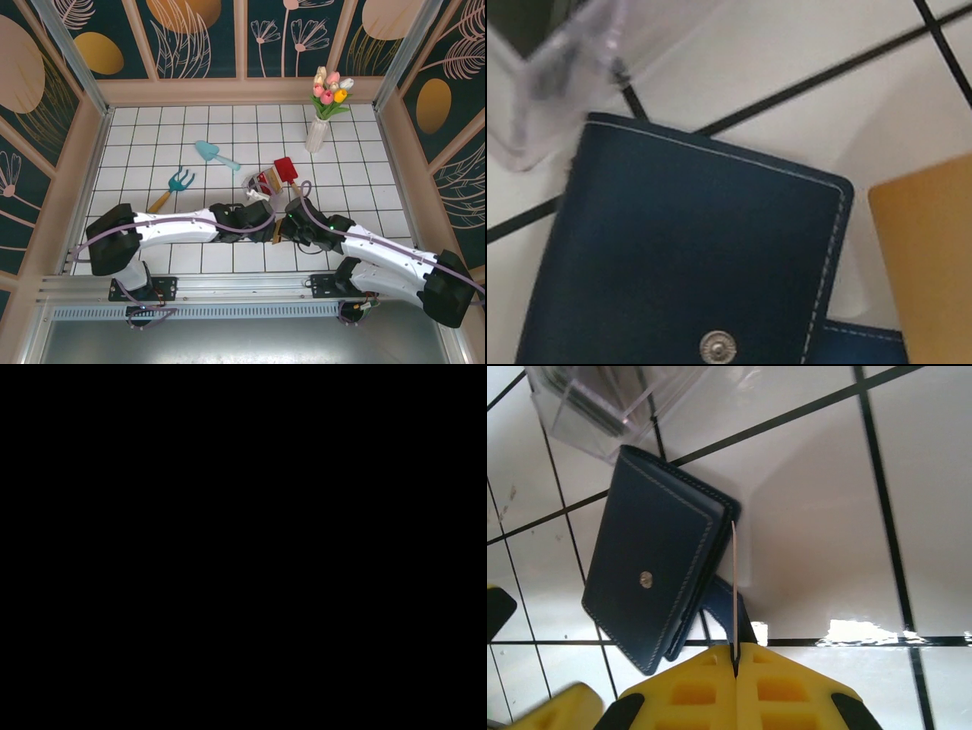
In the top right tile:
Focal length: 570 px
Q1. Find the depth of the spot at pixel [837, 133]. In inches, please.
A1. 7.0 inches.

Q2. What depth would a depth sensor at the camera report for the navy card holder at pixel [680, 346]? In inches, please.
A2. 5.8 inches.

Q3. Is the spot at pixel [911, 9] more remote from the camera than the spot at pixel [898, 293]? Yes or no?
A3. Yes.

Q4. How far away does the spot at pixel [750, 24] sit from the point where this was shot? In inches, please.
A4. 7.1 inches.

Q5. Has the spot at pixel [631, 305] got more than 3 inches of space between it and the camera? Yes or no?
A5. Yes.

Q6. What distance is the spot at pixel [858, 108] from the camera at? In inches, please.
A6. 7.1 inches.

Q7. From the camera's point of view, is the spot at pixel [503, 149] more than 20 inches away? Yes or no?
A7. No.

